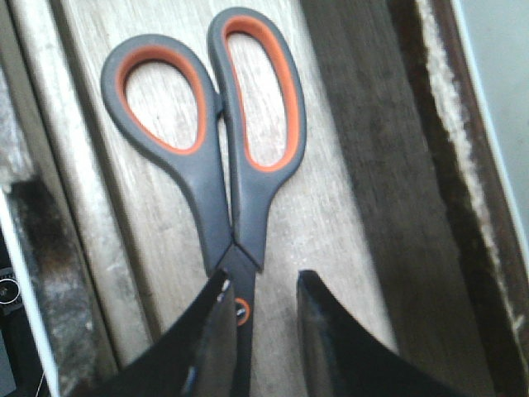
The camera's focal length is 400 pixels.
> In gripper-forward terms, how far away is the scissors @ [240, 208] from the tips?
about 0.046 metres
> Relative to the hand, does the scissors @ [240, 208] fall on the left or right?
left
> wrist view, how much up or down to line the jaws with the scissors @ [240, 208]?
up 0.009 metres
